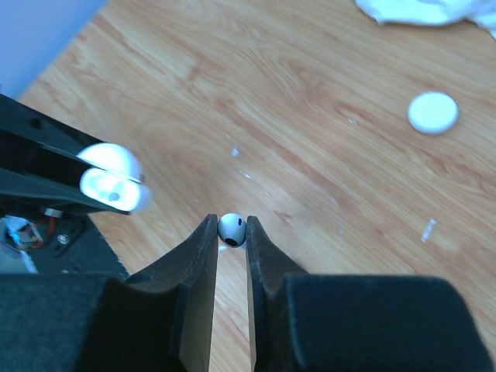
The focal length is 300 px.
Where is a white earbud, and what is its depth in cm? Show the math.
Pixel: (231, 226)
Edges: (232, 213), (232, 246)
Span in the image = 246 − 213 = 33 px
Actual span ≈ 1.5 cm
Distance from the camera = focal length × actual span ÷ span in the image = 300 × 1.5 ÷ 33 = 13.6 cm
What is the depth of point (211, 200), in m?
0.413
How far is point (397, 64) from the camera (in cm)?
38.7
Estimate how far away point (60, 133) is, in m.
0.218
